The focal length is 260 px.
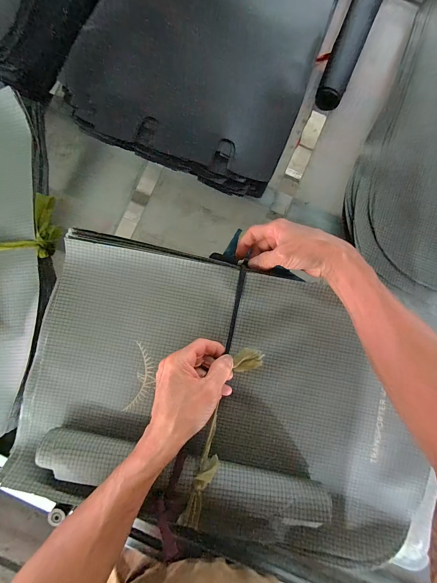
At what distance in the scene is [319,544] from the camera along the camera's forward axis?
0.321 metres

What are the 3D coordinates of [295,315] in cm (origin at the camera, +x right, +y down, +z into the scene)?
(10.2, 3.1, 34.5)

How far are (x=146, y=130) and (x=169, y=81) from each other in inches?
3.16

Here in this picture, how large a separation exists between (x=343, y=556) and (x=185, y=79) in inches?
26.85

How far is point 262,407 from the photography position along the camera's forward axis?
0.339 metres

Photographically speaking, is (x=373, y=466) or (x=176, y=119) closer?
(x=373, y=466)

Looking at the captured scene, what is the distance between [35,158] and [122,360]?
33.1 cm

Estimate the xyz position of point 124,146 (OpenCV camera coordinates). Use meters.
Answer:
(-0.152, -0.237, 0.421)

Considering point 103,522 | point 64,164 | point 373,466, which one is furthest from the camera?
point 64,164

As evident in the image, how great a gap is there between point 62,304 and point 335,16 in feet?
2.131

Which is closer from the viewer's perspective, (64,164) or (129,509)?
(129,509)

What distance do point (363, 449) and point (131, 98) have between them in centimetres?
60.0

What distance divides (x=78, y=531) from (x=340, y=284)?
36.2 cm

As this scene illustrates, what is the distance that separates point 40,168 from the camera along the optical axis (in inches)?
15.76

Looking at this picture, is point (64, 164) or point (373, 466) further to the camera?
point (64, 164)

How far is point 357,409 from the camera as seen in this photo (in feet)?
1.104

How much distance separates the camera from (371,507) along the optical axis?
32.7cm

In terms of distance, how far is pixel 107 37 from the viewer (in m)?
0.392

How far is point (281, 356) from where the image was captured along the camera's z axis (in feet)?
1.127

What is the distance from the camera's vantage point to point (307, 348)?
0.344 meters

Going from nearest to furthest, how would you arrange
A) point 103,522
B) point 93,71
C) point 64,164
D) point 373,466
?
point 103,522, point 373,466, point 93,71, point 64,164

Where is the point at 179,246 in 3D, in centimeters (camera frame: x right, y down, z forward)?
(-6.4, -7.6, 43.0)

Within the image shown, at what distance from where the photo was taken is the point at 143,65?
395 mm
